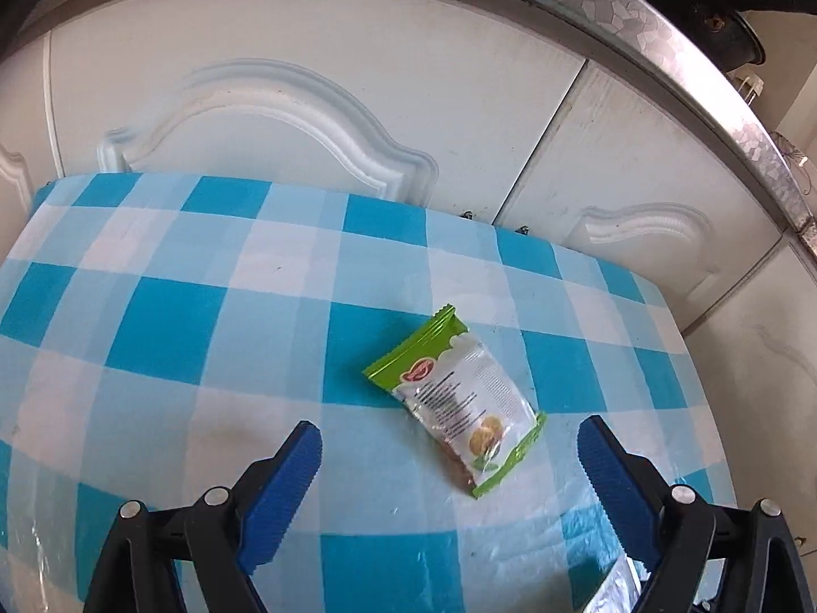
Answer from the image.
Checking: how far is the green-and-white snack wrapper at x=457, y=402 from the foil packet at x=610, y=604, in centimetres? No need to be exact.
14 cm
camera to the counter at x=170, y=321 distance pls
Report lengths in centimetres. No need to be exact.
13 cm
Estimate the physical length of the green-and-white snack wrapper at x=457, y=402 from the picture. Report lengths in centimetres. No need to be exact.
8 cm
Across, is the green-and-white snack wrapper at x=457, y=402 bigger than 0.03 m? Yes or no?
Yes
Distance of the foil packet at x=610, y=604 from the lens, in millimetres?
125 mm
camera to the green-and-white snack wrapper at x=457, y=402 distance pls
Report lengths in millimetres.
141 mm
